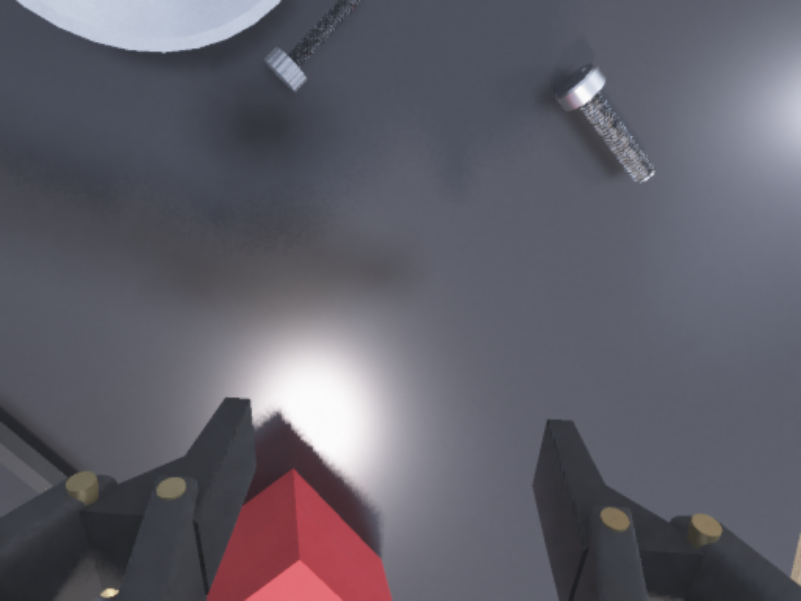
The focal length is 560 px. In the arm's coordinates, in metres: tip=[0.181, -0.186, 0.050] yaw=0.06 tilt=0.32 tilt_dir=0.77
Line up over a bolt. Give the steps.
Bolt: pixel (307, 46)
Where the gripper would land: (350, 331)
Error right in the image ≈ -0.017 m
Error up in the image ≈ 0.088 m
Image right, in the arm's axes = (cos(yaw), sin(yaw)) = (cos(0.06), sin(0.06)) = (0.998, 0.060)
Image up, in the arm's axes = (-sin(yaw), cos(yaw)) = (-0.060, 0.998)
Move = error right × image right + error up × image up = -0.017 × (0.998, 0.060) + 0.088 × (-0.060, 0.998) = (-0.022, 0.087) m
New position = tip + move = (0.181, -0.186) + (-0.022, 0.087) = (0.159, -0.099) m
Distance to move = √((-0.022)² + 0.087²) = 0.090 m
Lined up already (within 0.02 m)? 0.090 ≥ 0.02, so no
